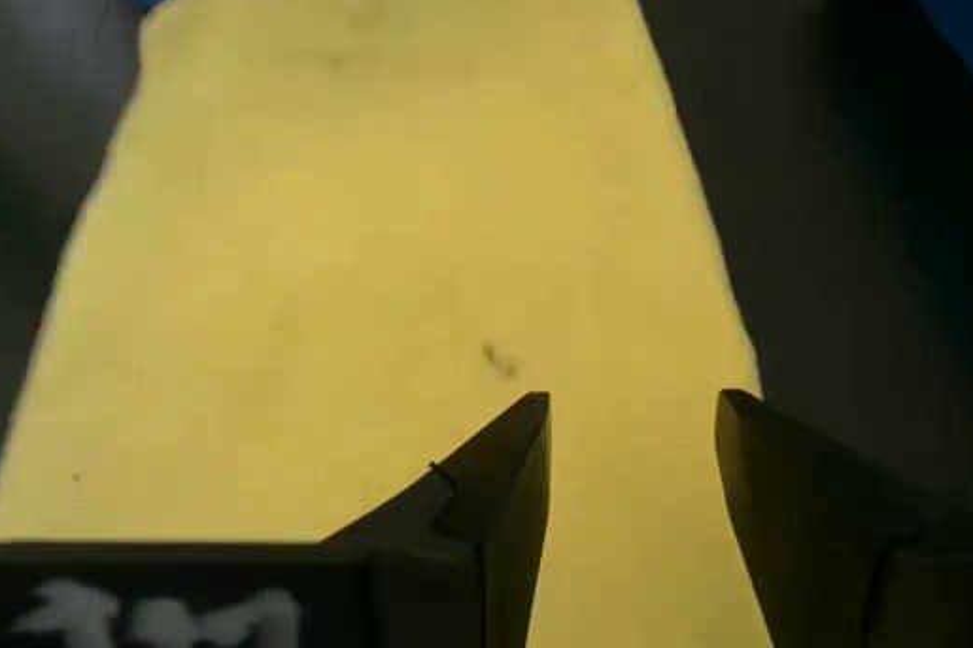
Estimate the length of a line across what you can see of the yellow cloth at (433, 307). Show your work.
Real size ≈ 21.8 cm
Opposite edges: (51, 307), (734, 307)
Size in pixels = 734 - 51 = 683 px
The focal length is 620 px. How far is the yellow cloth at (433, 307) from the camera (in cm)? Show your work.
Distance = focal length × real size / size in pixels = 620 × 21.8 / 683 = 19.8 cm
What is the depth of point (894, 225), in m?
0.187
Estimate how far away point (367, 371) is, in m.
0.178
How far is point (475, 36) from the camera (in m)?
0.244
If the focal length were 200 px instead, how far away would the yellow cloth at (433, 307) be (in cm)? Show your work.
Distance = focal length × real size / size in pixels = 200 × 21.8 / 683 = 6.4 cm
